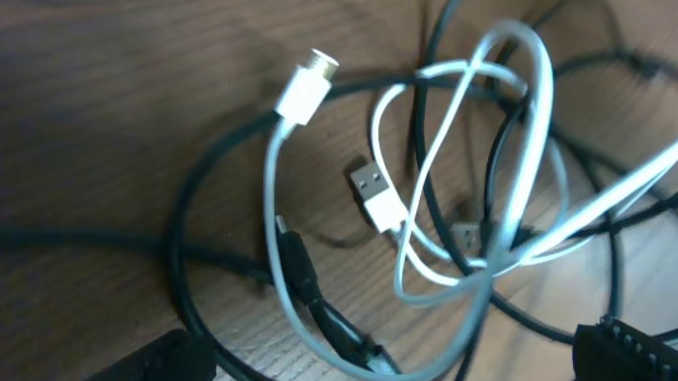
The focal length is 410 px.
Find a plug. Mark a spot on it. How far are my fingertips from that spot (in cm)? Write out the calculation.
Where the fingertips would meet: at (390, 341), depth ~ 9.5 cm
Plug: at (386, 212), depth ~ 16.4 cm
Ahead = object depth - fingertip depth = 16.4 - 9.5 = 6.9 cm
Right of the fingertips ~ -0.2 cm
Down from the fingertips ~ -2.7 cm
Total distance = sqrt(ahead**2 + right**2 + down**2) = sqrt(6.9**2 + (-0.2)**2 + (-2.7)**2) = 7.4 cm
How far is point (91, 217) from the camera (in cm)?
11.5
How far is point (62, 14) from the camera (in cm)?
11.8
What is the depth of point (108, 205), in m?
0.118
